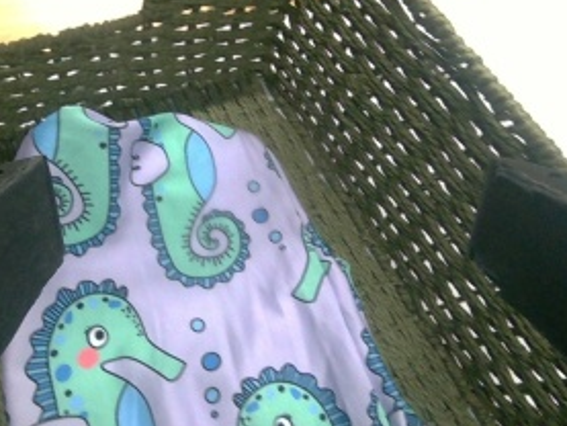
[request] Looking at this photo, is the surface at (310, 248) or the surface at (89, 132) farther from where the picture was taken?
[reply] surface at (310, 248)
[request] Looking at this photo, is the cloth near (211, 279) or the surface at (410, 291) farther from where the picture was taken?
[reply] surface at (410, 291)
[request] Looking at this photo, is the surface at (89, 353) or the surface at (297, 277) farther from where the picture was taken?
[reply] surface at (297, 277)
